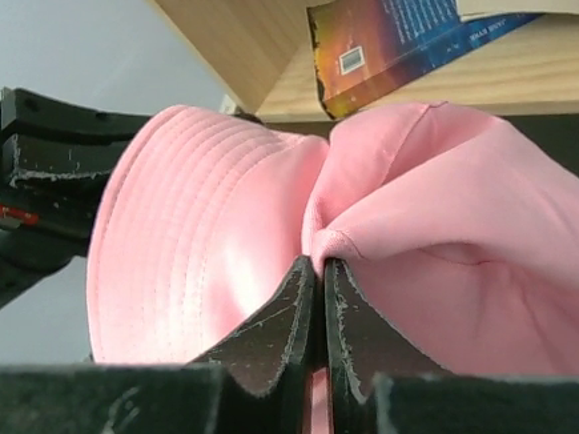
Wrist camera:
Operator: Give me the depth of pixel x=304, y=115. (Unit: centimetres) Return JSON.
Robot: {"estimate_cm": 52.0}
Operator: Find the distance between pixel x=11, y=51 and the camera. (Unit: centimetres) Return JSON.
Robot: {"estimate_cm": 65.3}
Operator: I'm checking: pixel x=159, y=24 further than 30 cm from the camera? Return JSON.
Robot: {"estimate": true}
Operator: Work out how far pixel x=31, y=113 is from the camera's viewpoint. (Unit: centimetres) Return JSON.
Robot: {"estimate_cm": 25.3}
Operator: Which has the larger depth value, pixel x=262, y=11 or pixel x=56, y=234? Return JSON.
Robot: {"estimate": "pixel x=262, y=11"}
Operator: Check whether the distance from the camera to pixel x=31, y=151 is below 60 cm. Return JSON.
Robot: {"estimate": true}
